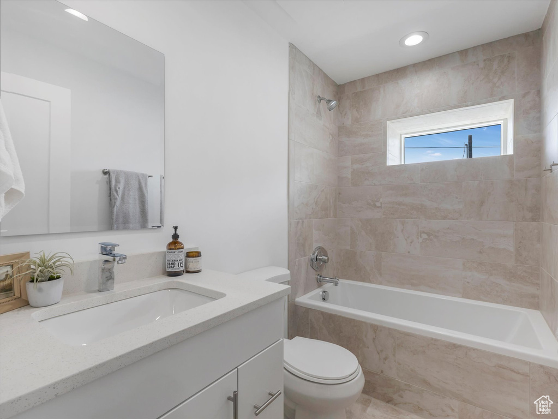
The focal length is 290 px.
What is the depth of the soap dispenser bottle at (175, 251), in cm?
129.0
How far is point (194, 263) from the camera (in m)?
1.349
